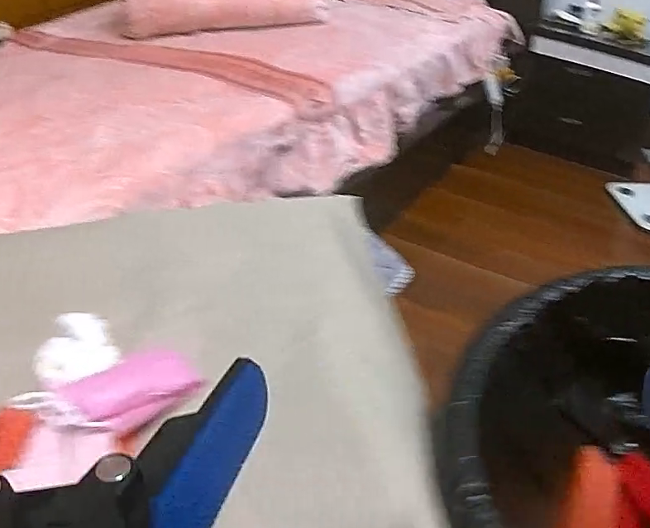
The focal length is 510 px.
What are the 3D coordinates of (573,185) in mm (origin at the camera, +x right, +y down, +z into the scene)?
(818, -259, 1532)

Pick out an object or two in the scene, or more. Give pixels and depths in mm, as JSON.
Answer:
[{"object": "white tissue wad", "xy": [77, 343], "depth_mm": 291}, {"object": "orange sponge-like block", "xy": [589, 516], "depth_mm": 304}, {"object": "beige table", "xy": [254, 285], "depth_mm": 390}, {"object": "black bag", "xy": [477, 415], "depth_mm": 270}, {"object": "pink packet", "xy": [131, 386], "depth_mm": 270}]

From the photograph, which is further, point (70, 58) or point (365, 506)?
point (70, 58)

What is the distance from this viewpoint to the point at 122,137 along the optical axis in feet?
2.451

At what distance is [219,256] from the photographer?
420mm

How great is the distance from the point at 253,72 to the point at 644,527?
3.283ft

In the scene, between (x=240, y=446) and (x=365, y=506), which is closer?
(x=240, y=446)

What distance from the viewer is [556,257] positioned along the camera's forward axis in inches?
48.25

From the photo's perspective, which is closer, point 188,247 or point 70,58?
point 188,247

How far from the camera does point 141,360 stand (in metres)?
0.292

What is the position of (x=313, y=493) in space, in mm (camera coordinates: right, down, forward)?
(-12, 120, 251)

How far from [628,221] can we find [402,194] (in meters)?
0.715

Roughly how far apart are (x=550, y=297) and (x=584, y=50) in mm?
1496

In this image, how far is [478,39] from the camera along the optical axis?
1.484 metres

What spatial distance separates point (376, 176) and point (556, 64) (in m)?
0.899

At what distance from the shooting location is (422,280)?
1173 mm

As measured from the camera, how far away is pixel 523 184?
1535 millimetres

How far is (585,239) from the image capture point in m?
1.289
